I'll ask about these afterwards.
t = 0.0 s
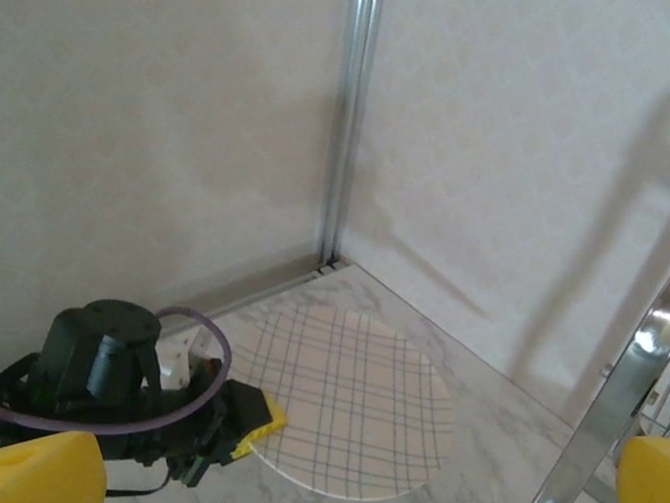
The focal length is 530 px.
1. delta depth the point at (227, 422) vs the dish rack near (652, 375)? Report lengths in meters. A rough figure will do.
0.20
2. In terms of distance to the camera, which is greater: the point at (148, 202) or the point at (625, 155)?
point at (148, 202)
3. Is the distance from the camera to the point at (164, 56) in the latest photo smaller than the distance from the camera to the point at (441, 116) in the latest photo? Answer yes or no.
yes
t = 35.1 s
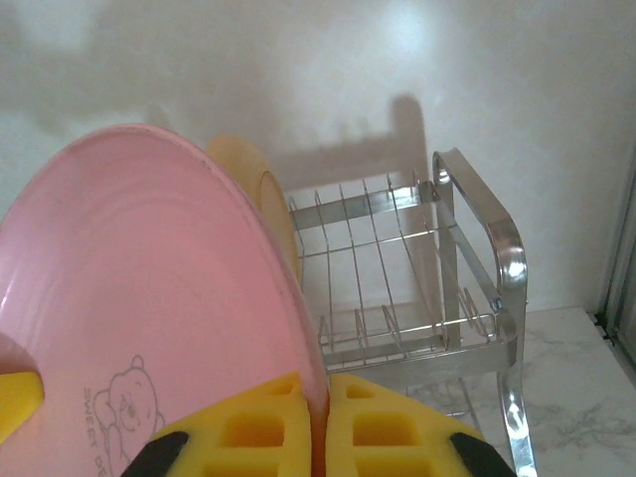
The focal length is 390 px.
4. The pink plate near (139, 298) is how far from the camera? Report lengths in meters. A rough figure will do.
0.15
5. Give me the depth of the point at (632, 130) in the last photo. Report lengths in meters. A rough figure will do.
0.50
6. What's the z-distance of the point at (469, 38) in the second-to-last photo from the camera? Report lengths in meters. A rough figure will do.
0.65
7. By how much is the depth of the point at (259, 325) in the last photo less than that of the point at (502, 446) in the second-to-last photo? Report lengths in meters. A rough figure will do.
0.54
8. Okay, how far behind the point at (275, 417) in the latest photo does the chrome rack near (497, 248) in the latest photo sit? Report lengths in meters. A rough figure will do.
0.21
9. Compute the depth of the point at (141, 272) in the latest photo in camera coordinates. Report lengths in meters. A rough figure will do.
0.15
